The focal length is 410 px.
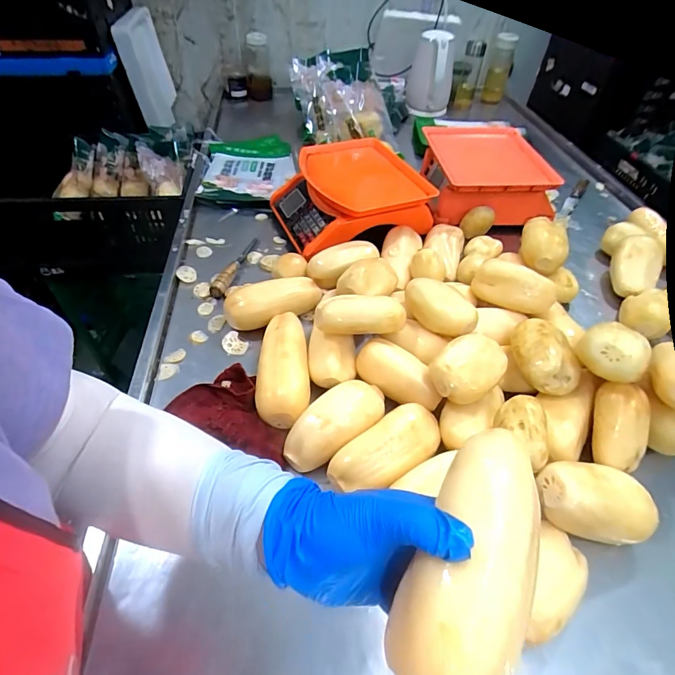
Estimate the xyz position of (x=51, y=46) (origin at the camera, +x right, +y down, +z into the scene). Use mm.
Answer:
(-764, -779, 1084)

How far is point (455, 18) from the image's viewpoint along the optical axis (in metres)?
1.50

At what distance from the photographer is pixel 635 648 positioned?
1.351ft

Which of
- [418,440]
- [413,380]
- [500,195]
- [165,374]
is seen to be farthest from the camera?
[500,195]

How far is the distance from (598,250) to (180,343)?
3.007 feet

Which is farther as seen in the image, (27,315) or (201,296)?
(201,296)

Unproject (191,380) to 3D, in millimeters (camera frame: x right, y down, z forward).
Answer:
(-222, 66, 619)

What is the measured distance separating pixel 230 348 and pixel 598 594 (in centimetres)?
57.6

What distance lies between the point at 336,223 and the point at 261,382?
372 millimetres

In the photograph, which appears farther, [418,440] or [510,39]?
[510,39]

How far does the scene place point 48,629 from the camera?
0.20 meters

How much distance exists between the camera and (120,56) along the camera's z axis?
1.25m

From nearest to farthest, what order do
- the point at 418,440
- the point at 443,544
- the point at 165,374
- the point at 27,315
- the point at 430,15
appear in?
1. the point at 443,544
2. the point at 27,315
3. the point at 418,440
4. the point at 165,374
5. the point at 430,15

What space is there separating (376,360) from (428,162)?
0.68 metres

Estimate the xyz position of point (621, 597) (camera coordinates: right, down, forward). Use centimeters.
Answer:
(30.8, 28.2, 44.0)

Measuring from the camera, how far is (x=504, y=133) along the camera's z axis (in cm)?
109.6

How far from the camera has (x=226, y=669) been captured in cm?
39.8

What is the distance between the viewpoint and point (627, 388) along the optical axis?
0.52m

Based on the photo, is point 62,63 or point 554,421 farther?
point 62,63

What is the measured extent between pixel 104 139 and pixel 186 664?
1.31 meters

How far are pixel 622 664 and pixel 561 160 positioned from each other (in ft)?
4.23

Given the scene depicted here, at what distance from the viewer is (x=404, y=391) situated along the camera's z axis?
56.8cm

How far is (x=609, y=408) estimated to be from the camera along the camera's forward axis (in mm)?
517
